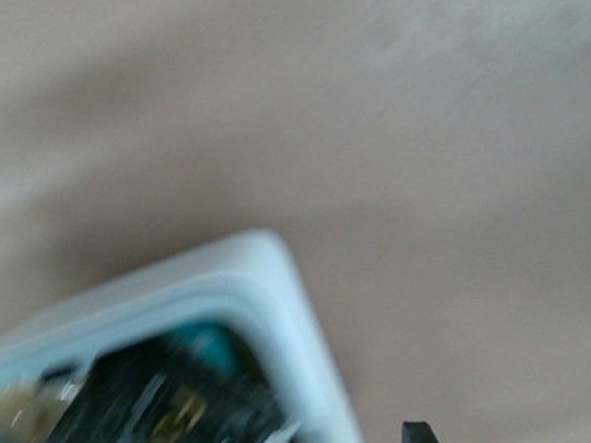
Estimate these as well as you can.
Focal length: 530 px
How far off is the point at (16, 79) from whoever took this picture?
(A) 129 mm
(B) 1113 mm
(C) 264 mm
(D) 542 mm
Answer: (C)
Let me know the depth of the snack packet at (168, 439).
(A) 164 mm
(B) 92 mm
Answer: (A)
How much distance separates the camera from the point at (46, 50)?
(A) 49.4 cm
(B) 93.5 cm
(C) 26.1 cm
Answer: (C)
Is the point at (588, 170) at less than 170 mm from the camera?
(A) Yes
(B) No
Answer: (B)
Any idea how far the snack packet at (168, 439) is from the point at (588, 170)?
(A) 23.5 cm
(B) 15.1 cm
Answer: (A)
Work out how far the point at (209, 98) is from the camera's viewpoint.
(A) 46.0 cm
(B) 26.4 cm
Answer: (B)
